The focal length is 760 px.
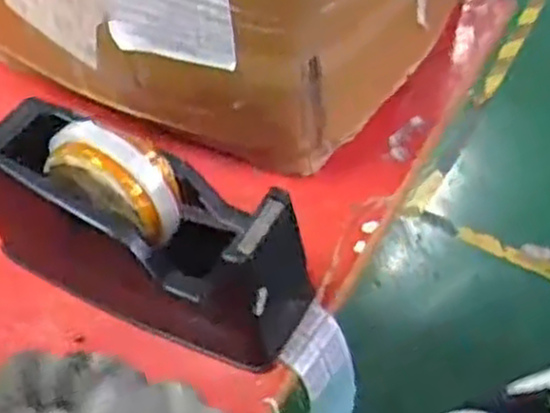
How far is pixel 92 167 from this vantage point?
1.341ft

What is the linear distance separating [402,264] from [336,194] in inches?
36.86

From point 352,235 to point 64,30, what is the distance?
23.9 centimetres

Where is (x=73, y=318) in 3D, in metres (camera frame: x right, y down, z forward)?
(-0.125, 0.070, 0.475)

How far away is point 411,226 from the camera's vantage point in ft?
4.819

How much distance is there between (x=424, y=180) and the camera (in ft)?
4.967

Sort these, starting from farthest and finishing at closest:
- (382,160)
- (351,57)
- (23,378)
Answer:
1. (382,160)
2. (351,57)
3. (23,378)

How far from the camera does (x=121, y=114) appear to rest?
0.556 meters

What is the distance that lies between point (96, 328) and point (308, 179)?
177 mm

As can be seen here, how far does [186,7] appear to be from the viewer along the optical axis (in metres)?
0.452

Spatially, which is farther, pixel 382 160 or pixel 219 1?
pixel 382 160

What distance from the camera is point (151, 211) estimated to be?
0.419m

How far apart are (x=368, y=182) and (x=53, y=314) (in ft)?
0.750

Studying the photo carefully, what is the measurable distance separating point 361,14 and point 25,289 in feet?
0.902

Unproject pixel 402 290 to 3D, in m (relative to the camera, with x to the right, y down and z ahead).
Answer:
(0.238, 0.158, 1.424)

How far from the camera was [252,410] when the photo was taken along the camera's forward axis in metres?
0.430

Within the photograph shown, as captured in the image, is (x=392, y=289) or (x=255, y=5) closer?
(x=255, y=5)

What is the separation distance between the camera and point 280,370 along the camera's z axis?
1.454 ft

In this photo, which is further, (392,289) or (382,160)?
(392,289)

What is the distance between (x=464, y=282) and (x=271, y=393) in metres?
1.046

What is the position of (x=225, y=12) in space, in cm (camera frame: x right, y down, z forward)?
(-2.9, -11.2, 44.3)

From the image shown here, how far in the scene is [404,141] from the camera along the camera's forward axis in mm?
560

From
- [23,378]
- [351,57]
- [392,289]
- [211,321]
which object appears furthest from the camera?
[392,289]
